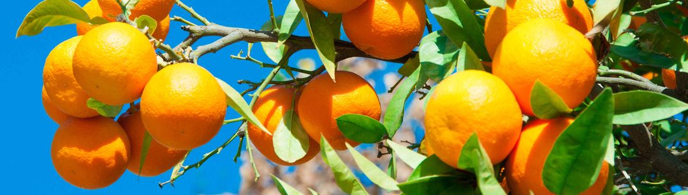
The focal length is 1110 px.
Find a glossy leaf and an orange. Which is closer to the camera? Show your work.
Glossy leaf: pixel (241, 105), depth ≈ 86.4 cm
Orange: pixel (547, 61), depth ≈ 74.8 cm
Depths: 74.8 < 86.4
Closer: orange
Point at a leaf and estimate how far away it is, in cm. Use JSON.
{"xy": [399, 103], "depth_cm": 90.1}
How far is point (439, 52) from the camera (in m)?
0.874
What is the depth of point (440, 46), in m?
0.879
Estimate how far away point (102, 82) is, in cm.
84.5
